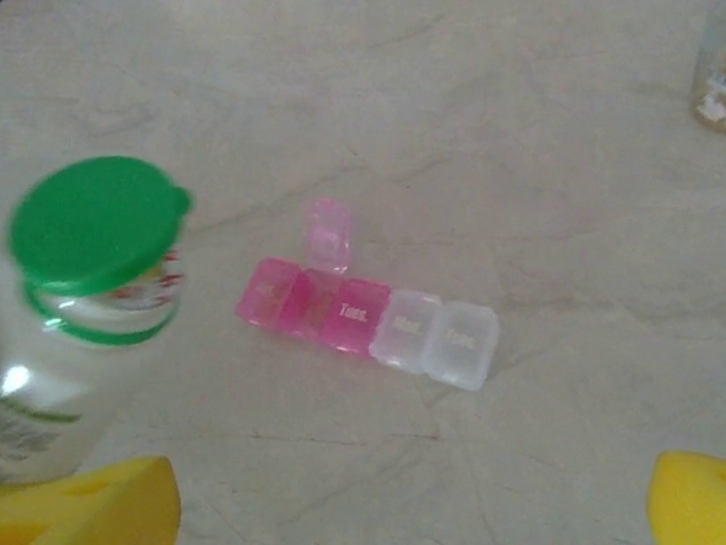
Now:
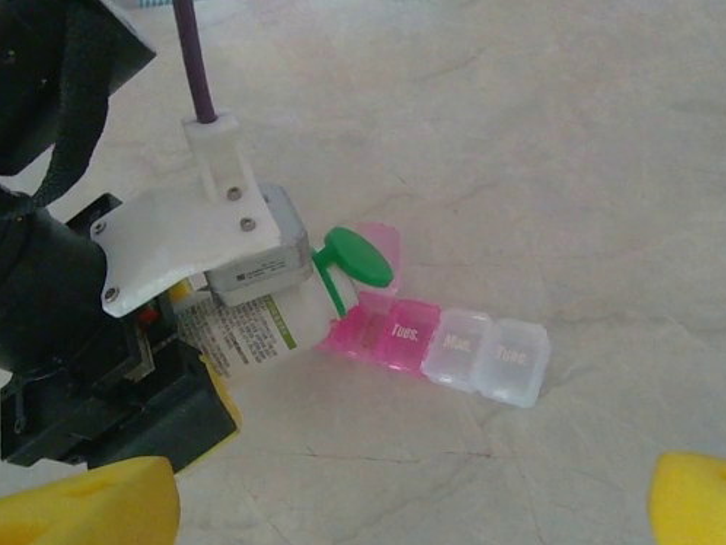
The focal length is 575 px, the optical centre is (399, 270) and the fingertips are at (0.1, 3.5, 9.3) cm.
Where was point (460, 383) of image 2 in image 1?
[408, 365]
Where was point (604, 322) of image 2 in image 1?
[553, 306]
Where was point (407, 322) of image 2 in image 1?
[356, 302]
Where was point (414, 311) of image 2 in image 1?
[363, 290]
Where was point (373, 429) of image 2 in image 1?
[320, 410]
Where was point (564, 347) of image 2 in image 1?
[513, 330]
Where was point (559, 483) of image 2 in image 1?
[504, 465]
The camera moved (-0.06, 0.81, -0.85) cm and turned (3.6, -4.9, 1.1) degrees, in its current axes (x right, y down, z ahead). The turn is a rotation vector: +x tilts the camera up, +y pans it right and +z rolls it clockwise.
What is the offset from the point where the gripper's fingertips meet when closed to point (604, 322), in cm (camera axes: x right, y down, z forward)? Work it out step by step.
Same point in image 1: (553, 306)
Lens distortion: small
Corrected for the turn = (553, 306) rotated by (-3.6, 4.9, -1.1) degrees = (609, 340)
Shift in y = 340 - 322 = 18 px
Pixels from centre = 340 - 270 = 70 px
Depth = (focal length × move down - pixels from centre × move ahead) / shift = (575 × 0.81 - 70 × (-0.85)) / 18 = (465.75 - (-59.5)) / 18 = 525.25 / 18 = 29.2 cm
Right of the camera = (x - centre x) × depth / focal length = (604 - 399) × 29.2 / 575 = 10.4 cm
Down from the camera = (y - centre y) × depth / focal length = (322 - 270) × 29.2 / 575 = 2.6 cm
Offset = (right, down, depth) - fingertips = (10.4, 2.6, 29.2) - (0.1, 3.5, 9.3) = (10.3, -0.9, 19.9) cm
Between the fingers? no
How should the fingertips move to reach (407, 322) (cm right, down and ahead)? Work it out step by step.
Same point in image 1: (356, 302)
Lens distortion: small
Corrected for the turn = (356, 302) rotated by (-3.6, 4.9, -1.1) degrees = (406, 339)
Shift in y = 339 - 322 = 17 px
Pixels from centre = 339 - 270 = 69 px
Depth = (focal length × move down - pixels from centre × move ahead) / shift = (575 × 0.81 - 69 × (-0.85)) / 17 = (465.75 - (-58.65)) / 17 = 524.4 / 17 = 30.8 cm
Right of the camera = (x - centre x) × depth / focal length = (407 - 399) × 30.8 / 575 = 0.4 cm
Down from the camera = (y - centre y) × depth / focal length = (322 - 270) × 30.8 / 575 = 2.8 cm
Offset = (right, down, depth) - fingertips = (0.4, 2.8, 30.8) - (0.1, 3.5, 9.3) = (0.3, -0.7, 21.5) cm
Between the fingers? no
